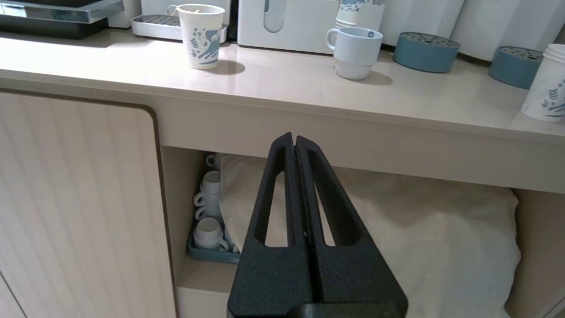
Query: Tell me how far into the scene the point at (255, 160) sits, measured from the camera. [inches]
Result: 31.8in, roughly.
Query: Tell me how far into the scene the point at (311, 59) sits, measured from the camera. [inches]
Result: 25.8in, roughly.
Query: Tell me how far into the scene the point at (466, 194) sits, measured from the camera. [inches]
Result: 32.0in, roughly.
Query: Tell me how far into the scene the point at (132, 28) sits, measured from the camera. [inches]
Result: 25.6in, roughly.
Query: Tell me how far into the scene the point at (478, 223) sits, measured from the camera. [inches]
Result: 30.4in, roughly.
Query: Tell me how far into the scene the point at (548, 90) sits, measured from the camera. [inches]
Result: 19.9in, roughly.
